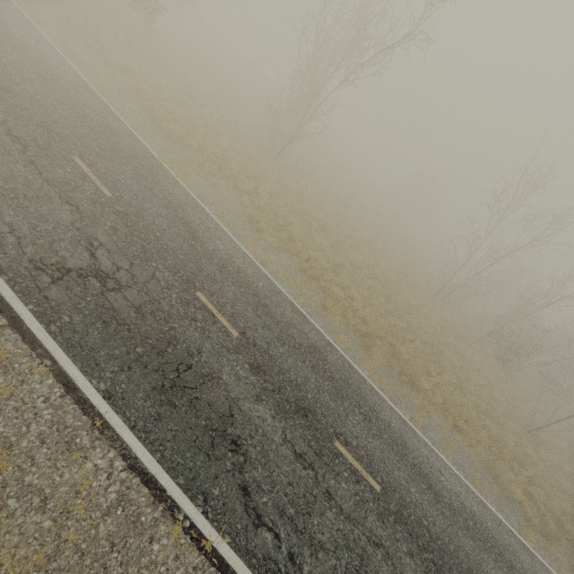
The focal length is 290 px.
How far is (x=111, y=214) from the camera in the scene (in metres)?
8.44

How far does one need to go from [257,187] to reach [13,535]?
1649 cm

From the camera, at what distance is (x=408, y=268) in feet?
83.0

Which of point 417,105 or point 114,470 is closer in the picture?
point 114,470

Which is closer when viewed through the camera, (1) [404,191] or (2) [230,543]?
(2) [230,543]

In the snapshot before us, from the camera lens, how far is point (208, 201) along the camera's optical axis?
41.7 feet

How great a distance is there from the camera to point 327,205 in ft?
73.7

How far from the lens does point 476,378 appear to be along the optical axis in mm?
17875

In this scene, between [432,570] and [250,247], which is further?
[250,247]

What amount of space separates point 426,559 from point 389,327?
899cm

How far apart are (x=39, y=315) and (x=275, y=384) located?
18.6 ft

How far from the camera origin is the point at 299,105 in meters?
21.4

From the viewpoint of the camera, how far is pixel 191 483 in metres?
5.52

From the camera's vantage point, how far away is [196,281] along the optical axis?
8812mm

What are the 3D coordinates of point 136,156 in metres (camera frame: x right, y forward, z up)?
(-5.84, 11.16, 5.08)

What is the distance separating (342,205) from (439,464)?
1993cm

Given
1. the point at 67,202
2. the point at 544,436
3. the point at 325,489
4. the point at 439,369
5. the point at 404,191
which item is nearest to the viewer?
the point at 325,489

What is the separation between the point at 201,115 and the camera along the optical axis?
1850 cm

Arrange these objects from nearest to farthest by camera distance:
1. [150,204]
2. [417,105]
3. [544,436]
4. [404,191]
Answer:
[150,204], [544,436], [404,191], [417,105]

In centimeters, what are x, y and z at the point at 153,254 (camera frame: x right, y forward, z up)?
(-392, 845, 96)

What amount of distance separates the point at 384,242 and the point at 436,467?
19.2 metres

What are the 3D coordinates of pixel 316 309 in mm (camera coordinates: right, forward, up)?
(1252, 12328, -982)

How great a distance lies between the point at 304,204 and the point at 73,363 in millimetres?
16344
